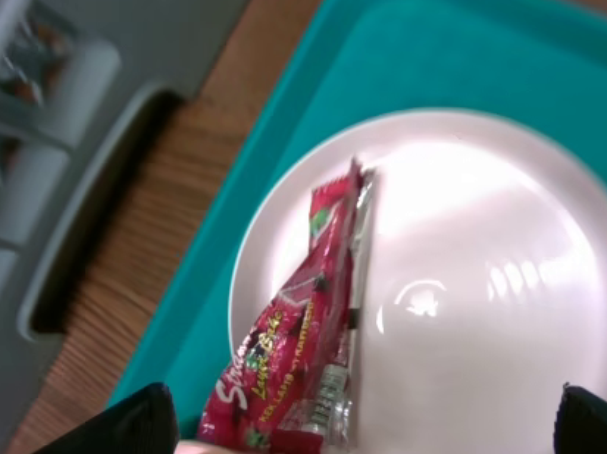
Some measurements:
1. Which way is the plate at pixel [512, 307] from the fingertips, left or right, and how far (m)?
0.067 to the right
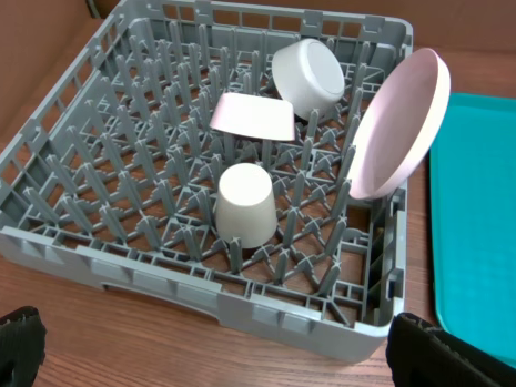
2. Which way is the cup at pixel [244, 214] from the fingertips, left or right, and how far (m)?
0.029 to the right
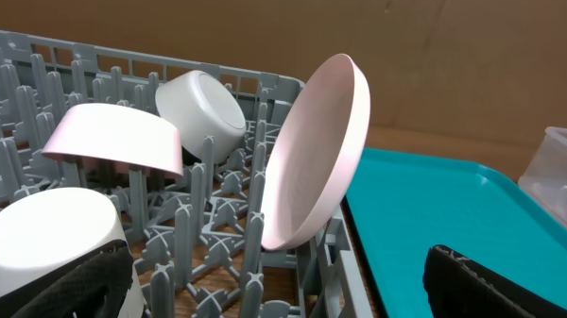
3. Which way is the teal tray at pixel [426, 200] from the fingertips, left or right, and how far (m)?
0.209 to the right
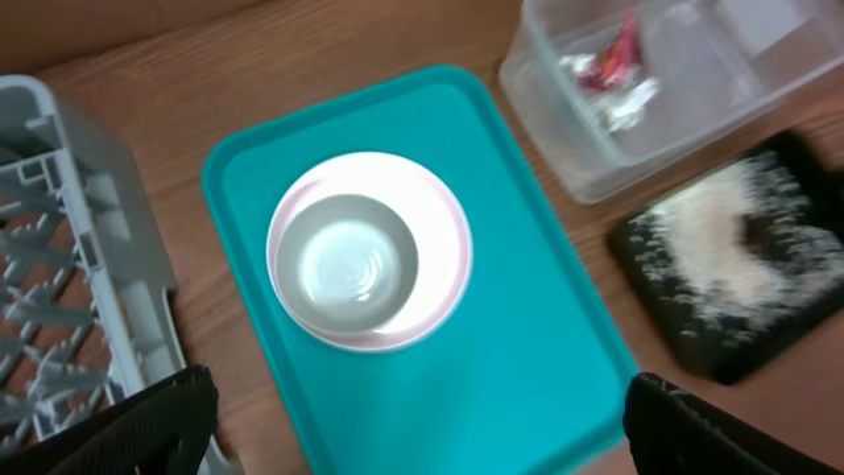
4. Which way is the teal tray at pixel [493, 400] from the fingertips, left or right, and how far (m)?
0.065 to the right
